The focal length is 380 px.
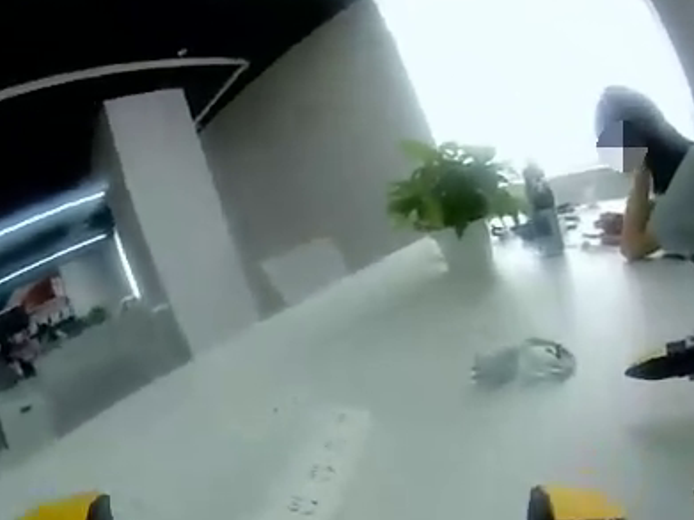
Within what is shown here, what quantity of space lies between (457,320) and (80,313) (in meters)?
4.673

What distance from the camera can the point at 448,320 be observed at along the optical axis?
0.665 metres

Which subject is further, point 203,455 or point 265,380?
point 265,380

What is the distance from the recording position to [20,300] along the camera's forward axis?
3.229m

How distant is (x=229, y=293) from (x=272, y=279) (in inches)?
66.86

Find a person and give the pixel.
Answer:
[668,189]

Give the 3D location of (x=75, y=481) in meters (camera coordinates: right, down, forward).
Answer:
(-0.449, 0.350, 0.419)

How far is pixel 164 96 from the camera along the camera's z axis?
2.735m

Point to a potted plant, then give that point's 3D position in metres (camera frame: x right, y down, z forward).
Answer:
(446, 197), at (0.242, -0.156, 0.890)

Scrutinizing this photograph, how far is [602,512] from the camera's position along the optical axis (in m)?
0.066

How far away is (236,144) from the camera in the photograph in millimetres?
3527

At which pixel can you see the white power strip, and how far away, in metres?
(311,492), 0.276 metres

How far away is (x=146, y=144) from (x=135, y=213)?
0.580 m

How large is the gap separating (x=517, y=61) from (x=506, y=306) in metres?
1.832

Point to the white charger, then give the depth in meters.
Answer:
(520, 361), 0.416 meters

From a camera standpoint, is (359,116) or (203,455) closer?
(203,455)

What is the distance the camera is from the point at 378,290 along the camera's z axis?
105.9 centimetres

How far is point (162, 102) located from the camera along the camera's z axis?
272.0 cm

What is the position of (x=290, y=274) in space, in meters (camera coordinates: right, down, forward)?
(-0.233, 0.057, 1.538)

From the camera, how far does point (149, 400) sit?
72.9 cm

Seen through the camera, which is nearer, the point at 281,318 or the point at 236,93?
the point at 281,318
